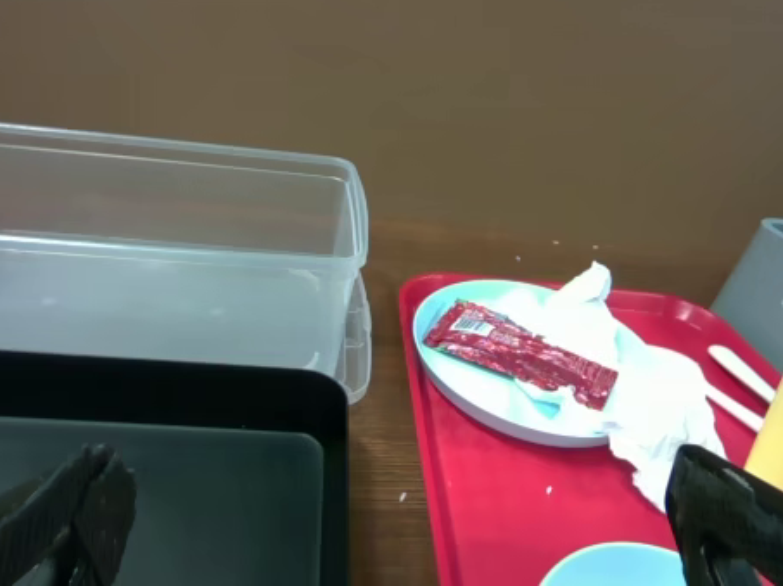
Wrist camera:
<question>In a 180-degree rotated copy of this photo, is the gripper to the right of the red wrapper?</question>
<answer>yes</answer>
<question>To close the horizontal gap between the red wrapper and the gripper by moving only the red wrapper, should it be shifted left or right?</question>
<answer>left</answer>
